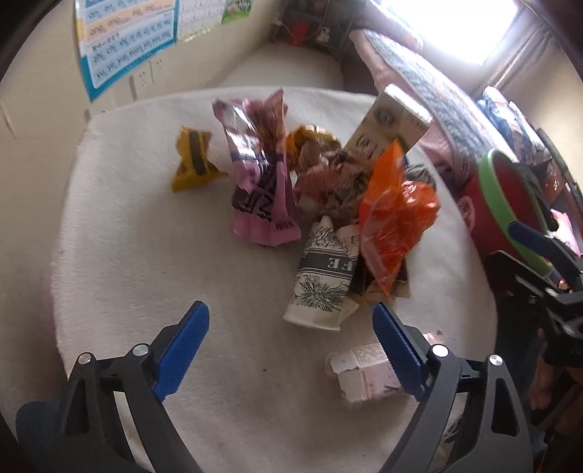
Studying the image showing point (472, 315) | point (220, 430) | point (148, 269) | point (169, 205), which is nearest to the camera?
point (220, 430)

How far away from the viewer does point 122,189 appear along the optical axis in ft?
0.54

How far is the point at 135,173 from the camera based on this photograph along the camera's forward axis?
174 millimetres

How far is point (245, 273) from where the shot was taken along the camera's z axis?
171 millimetres

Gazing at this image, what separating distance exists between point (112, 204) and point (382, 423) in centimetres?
32.2

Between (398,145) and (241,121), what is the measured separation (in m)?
0.13

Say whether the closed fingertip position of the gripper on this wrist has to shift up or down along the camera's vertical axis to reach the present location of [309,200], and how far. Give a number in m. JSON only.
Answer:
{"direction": "up", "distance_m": 0.068}

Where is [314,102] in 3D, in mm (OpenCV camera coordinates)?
(35, -219, 291)

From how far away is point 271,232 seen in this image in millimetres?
176

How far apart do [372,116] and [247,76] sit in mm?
1284

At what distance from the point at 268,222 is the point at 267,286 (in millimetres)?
50

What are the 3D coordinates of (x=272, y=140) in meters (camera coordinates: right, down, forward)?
(-0.015, -0.086, 0.169)

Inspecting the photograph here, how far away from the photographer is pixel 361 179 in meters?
0.16

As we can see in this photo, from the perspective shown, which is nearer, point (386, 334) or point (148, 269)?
point (386, 334)

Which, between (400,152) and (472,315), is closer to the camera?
(400,152)

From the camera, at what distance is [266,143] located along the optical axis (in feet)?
0.55

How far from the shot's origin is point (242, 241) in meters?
0.18

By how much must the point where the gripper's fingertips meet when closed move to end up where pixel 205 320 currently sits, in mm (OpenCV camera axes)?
(-45, 5, -24)

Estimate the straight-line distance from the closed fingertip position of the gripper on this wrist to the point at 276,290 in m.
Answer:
0.04

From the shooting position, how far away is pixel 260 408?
0.13 meters

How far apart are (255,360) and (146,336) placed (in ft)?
0.28

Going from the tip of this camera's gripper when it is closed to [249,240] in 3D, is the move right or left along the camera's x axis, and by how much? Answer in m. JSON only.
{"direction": "left", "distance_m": 0.033}

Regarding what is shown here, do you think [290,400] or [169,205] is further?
[169,205]

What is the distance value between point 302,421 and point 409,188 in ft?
0.64

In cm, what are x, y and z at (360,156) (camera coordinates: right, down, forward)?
(5.6, -7.1, 16.4)

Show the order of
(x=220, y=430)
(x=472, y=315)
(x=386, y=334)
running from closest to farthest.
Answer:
(x=386, y=334)
(x=220, y=430)
(x=472, y=315)

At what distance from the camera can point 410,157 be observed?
30.6 cm
